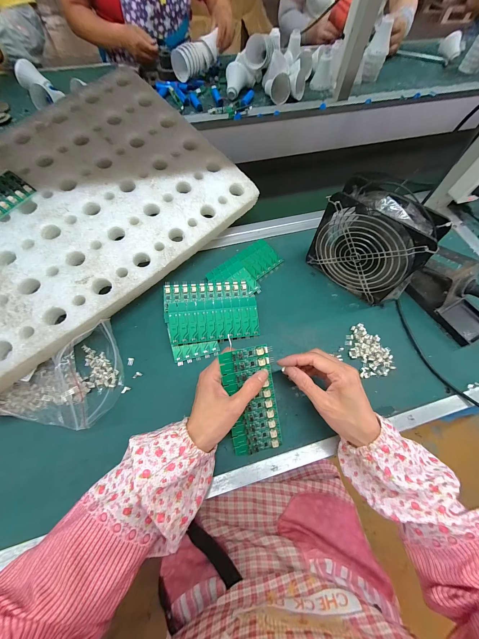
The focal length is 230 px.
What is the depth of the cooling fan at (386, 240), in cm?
36.2
